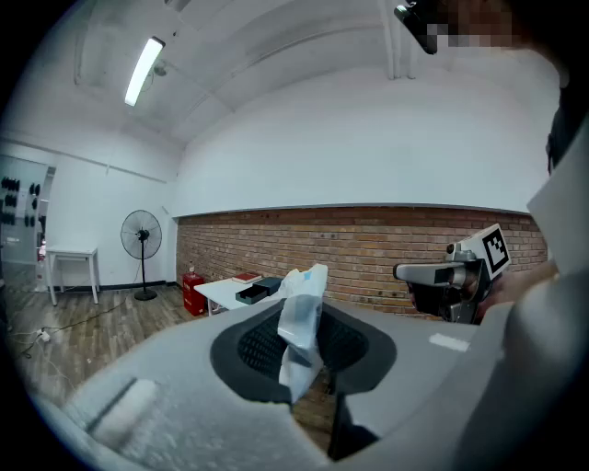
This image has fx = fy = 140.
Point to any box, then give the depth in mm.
(253, 292), 866 mm
